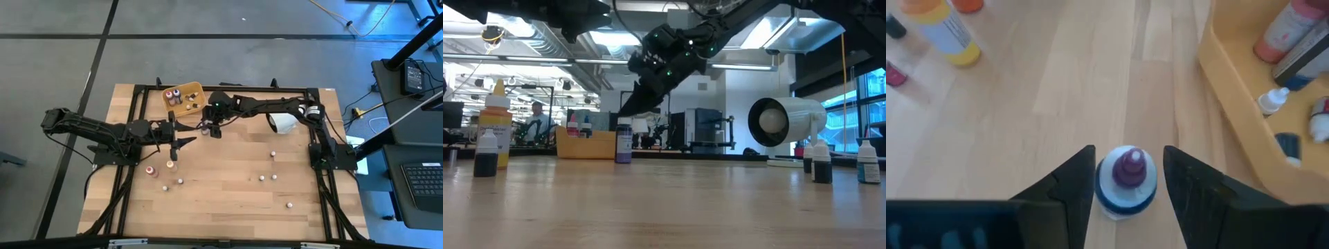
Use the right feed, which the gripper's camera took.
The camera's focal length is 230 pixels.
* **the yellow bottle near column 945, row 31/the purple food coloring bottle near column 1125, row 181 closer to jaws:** the purple food coloring bottle
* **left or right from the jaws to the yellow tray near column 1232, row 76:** right
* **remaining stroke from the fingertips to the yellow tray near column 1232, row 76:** 86 millimetres
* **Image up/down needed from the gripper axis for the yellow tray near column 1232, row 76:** up
